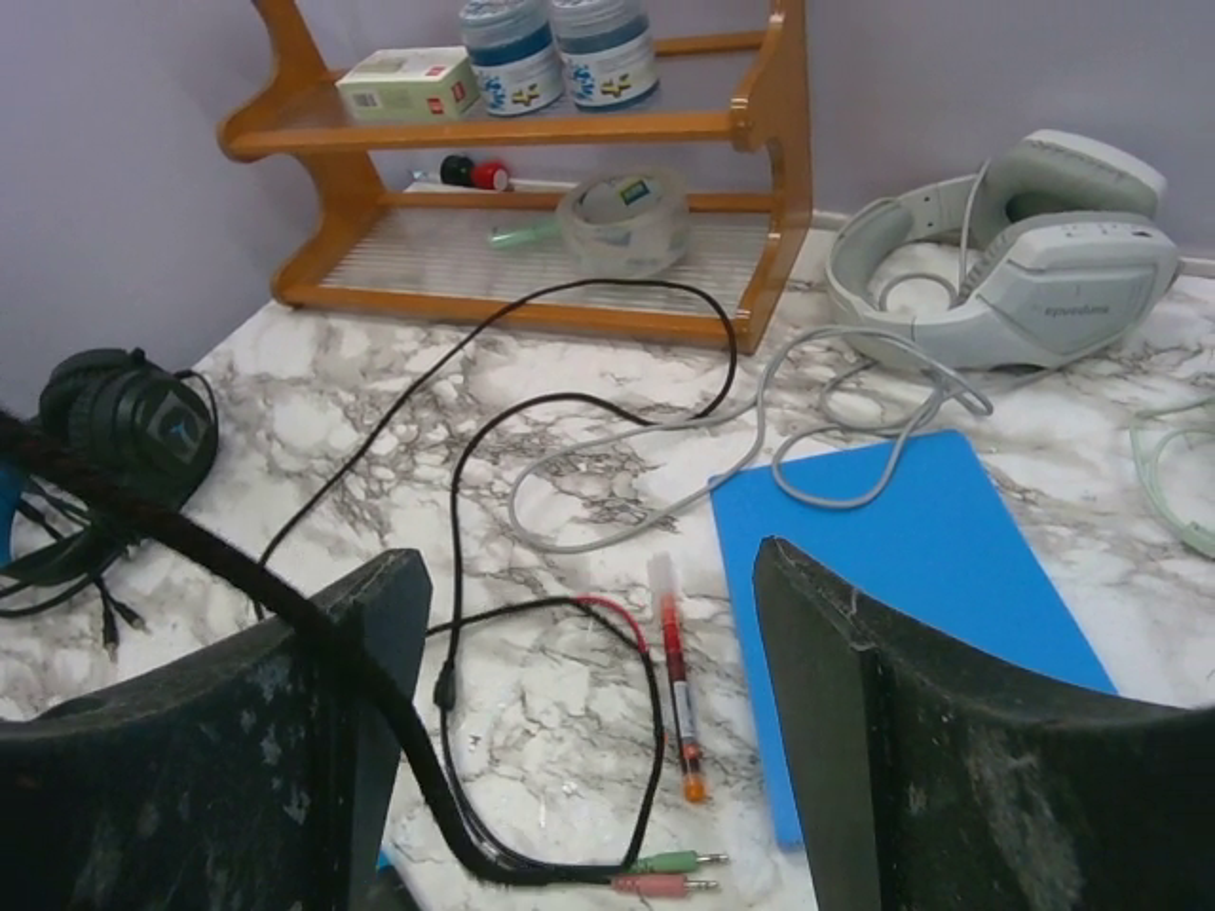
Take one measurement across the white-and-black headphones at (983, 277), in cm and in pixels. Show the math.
True size: about 19.3 cm
Endpoints: (868, 328), (1160, 200)
Size in pixels = sqrt((1160 - 868)^2 + (328 - 200)^2) = 319 px
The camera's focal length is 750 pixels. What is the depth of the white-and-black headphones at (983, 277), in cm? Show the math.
Distance = focal length * true size / size in pixels = 750 * 19.3 / 319 = 45.4 cm
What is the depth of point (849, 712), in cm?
8.2
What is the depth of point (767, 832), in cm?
34.1
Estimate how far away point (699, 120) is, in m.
0.478
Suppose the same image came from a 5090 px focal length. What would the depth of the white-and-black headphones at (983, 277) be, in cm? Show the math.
Distance = focal length * true size / size in pixels = 5090 * 19.3 / 319 = 308.0 cm
